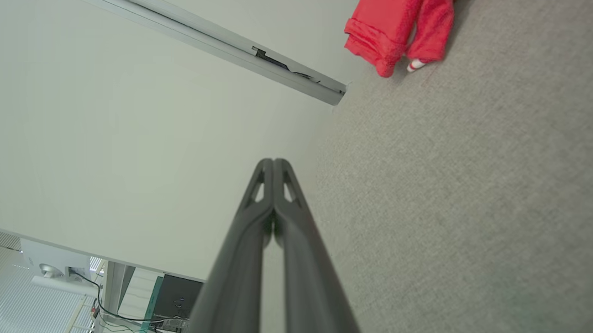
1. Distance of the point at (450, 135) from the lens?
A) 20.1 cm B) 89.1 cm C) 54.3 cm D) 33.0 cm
A) 20.1 cm
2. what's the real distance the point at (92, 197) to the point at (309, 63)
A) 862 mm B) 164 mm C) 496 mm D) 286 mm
A) 862 mm
